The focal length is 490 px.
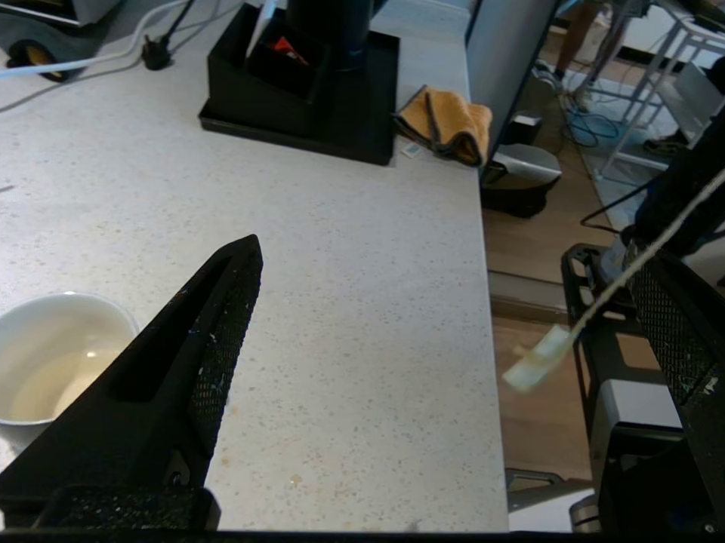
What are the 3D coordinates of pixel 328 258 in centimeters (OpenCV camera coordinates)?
(-3.4, -1.4, 51.9)

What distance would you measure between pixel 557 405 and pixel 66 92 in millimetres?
1336

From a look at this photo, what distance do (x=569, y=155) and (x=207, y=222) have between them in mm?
2208

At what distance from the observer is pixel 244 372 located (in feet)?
1.38

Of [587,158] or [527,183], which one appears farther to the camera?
[587,158]

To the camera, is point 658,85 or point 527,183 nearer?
point 527,183

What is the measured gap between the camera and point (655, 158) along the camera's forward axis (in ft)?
7.86

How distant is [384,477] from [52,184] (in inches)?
16.80

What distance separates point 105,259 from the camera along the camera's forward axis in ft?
1.52

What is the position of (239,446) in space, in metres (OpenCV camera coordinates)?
(-0.093, 0.134, 0.381)

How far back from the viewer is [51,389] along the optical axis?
345mm

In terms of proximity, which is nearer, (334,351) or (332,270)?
(334,351)

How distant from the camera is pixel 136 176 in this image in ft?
1.76

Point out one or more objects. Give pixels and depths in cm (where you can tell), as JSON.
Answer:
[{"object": "paper tag", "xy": [538, 363]}, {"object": "orange cloth", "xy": [448, 128], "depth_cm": 67.3}]

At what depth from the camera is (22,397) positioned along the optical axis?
0.32 metres

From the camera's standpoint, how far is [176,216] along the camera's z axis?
0.51 metres

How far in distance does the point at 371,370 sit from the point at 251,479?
135 millimetres

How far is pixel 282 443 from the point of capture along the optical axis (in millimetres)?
387
